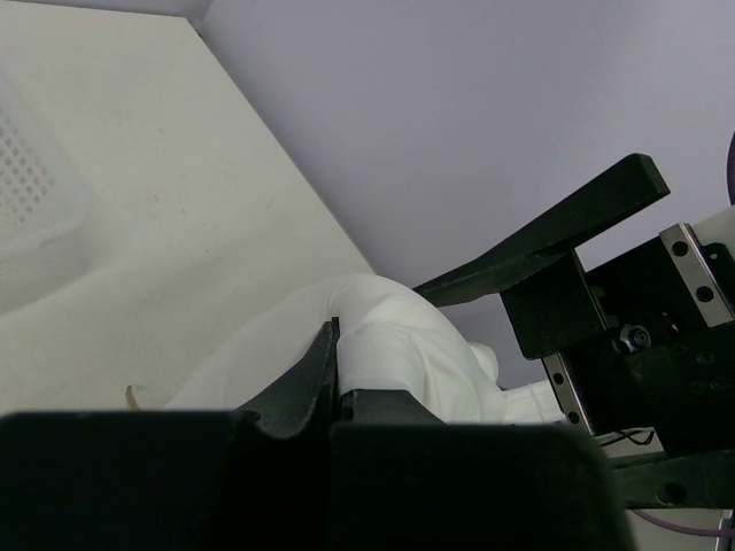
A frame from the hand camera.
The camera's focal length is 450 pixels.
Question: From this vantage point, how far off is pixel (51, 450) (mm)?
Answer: Approximately 32 mm.

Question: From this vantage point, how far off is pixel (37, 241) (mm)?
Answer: Approximately 345 mm.

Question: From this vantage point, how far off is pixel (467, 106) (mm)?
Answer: Approximately 680 mm.

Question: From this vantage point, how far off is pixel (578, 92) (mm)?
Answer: Approximately 611 mm.

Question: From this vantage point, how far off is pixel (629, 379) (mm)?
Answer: Approximately 197 mm.

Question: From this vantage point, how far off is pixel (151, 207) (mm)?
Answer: Approximately 554 mm.

